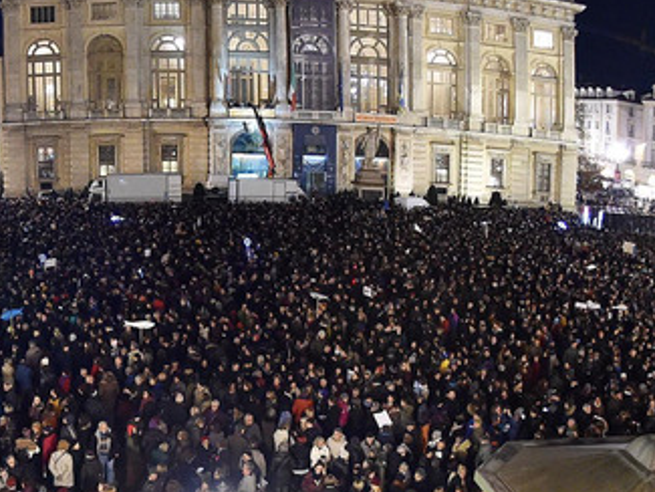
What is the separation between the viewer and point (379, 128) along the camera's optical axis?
46.9 m

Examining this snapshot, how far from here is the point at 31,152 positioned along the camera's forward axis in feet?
140

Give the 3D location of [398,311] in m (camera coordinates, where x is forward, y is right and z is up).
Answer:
(19.65, 1.29, -1.30)

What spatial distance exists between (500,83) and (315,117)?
11.4 metres

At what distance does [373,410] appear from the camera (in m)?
13.9

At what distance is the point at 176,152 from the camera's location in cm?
4388

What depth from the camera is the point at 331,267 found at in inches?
903

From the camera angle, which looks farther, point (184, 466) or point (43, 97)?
point (43, 97)

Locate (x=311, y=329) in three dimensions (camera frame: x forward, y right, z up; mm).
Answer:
(17816, -333, -1515)

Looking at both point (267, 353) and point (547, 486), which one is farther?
point (267, 353)

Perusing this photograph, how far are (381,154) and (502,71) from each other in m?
9.02

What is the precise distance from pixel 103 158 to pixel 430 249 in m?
21.9

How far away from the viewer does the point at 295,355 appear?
16346 mm

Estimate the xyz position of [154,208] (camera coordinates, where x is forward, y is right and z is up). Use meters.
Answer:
(32.70, -5.87, 1.28)

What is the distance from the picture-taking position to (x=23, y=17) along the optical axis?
42231 mm

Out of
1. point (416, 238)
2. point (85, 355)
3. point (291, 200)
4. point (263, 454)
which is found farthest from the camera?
point (291, 200)

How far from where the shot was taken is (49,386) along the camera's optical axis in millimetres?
14273

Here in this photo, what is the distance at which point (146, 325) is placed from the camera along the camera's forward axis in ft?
55.0

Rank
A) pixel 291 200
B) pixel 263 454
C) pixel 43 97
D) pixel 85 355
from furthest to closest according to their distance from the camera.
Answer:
pixel 43 97
pixel 291 200
pixel 85 355
pixel 263 454

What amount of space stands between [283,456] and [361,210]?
20768 millimetres

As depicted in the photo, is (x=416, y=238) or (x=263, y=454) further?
(x=416, y=238)

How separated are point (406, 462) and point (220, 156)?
108ft

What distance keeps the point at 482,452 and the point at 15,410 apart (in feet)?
21.4
